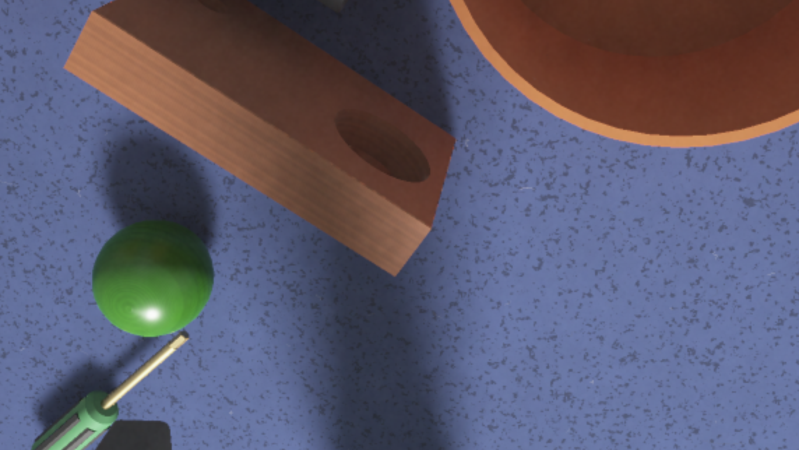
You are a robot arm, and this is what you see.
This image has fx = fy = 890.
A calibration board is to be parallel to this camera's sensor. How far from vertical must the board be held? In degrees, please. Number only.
61
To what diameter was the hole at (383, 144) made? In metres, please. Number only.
0.05
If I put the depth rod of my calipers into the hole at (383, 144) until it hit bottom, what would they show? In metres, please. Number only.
0.02
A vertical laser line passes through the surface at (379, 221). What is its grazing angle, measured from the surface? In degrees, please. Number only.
90
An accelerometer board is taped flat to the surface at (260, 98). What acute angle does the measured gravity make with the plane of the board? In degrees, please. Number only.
0
